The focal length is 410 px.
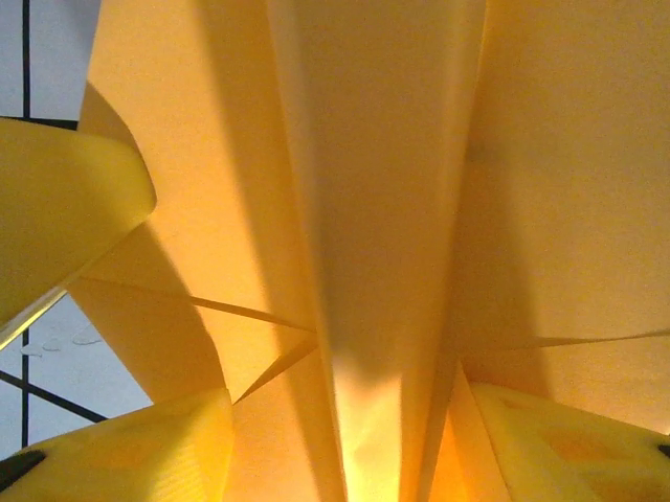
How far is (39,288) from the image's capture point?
64mm

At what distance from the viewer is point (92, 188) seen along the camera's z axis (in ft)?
0.240

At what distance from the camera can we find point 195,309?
9.0 centimetres

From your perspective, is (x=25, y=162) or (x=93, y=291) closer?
(x=25, y=162)

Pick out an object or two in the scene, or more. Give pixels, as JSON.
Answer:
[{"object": "plane", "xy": [377, 209]}]

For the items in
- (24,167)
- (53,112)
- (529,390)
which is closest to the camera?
(24,167)

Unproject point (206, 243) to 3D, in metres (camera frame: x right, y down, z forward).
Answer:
(-0.027, -0.003, 0.086)

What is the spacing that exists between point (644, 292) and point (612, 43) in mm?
45

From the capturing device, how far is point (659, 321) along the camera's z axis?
0.247 ft

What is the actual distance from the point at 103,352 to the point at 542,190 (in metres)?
0.142

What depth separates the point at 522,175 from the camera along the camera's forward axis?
0.079m

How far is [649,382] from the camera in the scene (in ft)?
0.253

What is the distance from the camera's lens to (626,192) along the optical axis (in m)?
0.075

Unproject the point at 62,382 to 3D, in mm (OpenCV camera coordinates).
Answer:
(-101, 47, 151)

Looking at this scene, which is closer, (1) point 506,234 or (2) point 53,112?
(1) point 506,234

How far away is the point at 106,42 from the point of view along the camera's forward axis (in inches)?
3.46

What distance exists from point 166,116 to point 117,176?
0.016m
